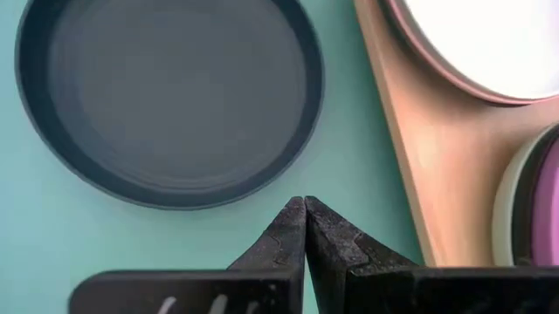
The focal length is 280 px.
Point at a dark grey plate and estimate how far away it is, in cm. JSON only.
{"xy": [171, 84], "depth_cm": 20.2}
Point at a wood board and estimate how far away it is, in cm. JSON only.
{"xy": [458, 136], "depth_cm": 22.8}
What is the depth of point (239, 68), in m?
0.215
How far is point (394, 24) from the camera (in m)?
0.199
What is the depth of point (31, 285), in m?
0.174
